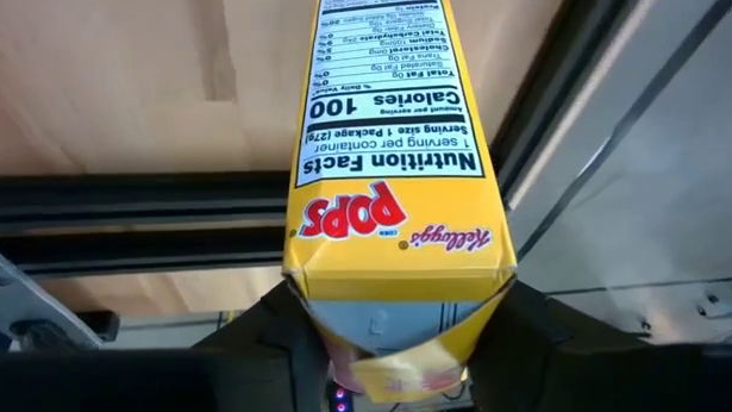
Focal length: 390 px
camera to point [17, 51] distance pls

Around 14.8 cm.

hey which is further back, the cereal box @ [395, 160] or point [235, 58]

It's point [235, 58].

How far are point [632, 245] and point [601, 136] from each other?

roughly 106.1 cm

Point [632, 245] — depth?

205.3 cm.

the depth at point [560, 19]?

It's about 16.8 cm away.

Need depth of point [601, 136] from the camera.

The depth is 131.5 cm.

